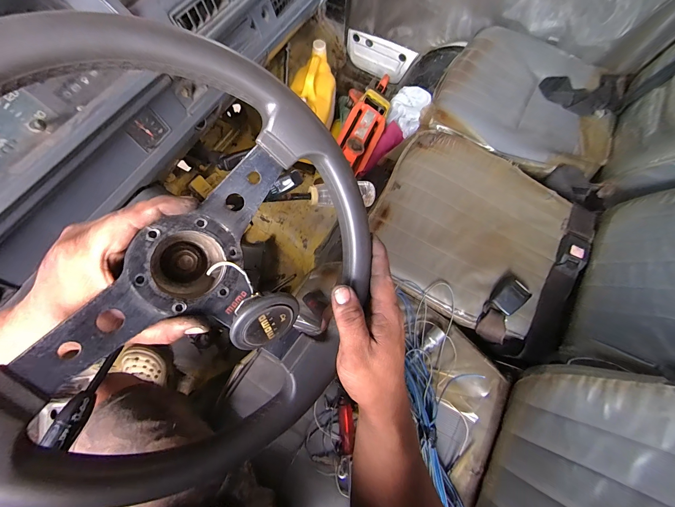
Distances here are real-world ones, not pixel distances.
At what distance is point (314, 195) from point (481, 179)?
15.43 inches

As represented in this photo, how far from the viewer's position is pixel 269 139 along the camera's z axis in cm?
24.9

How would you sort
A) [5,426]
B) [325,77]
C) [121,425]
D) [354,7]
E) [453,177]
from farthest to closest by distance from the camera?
[354,7]
[325,77]
[453,177]
[121,425]
[5,426]

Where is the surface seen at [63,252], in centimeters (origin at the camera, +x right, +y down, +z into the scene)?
(-18.7, -0.1, 20.0)

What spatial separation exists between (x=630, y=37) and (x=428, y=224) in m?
0.77

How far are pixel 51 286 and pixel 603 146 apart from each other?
3.332 feet

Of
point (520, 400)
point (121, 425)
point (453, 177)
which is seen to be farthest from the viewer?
point (453, 177)

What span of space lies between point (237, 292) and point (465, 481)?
54.9 cm

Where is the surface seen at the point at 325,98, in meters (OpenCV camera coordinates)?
(-0.039, -0.501, 0.944)

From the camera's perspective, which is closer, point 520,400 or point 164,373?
point 520,400

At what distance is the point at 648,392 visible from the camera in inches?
13.18

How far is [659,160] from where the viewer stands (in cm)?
54.4

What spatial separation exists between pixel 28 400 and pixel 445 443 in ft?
1.95

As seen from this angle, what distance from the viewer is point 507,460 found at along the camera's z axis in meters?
0.48

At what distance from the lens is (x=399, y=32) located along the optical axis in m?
1.08

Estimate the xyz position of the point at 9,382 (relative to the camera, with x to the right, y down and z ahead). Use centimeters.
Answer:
(-19.4, 7.6, 17.3)

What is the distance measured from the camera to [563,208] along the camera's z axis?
2.027 feet

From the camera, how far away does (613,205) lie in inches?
23.35

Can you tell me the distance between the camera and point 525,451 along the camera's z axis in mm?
469

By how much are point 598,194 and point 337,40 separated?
116.4cm

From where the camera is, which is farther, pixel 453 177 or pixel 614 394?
pixel 453 177

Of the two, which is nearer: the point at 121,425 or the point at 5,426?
the point at 5,426

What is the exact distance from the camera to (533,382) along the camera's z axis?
1.570ft
